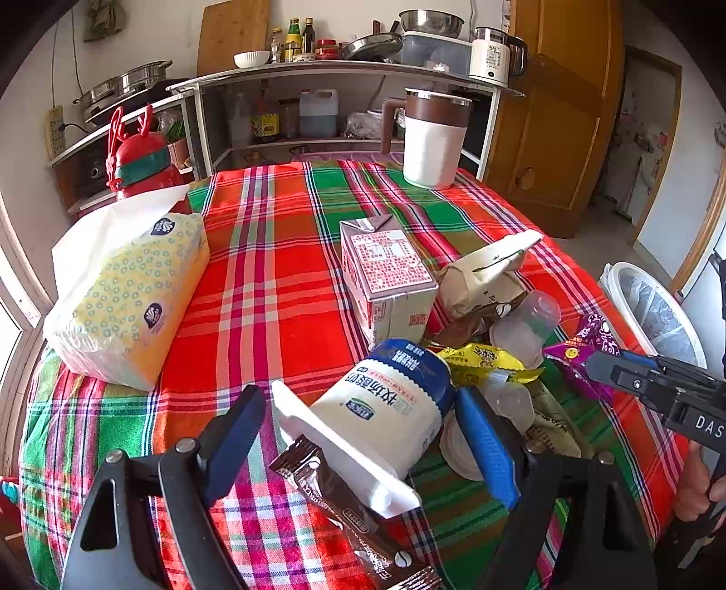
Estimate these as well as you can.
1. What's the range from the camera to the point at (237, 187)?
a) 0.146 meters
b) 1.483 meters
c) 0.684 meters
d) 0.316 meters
d
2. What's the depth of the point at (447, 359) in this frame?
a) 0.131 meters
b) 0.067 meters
a
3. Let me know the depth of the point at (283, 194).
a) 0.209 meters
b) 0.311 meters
b
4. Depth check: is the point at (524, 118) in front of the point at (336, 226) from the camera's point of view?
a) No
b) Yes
a
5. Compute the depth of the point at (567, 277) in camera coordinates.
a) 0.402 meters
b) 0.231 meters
b
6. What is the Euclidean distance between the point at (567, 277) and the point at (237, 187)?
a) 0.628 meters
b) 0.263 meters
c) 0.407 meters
c
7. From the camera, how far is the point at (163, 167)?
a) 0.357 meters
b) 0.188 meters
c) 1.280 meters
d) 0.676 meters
b
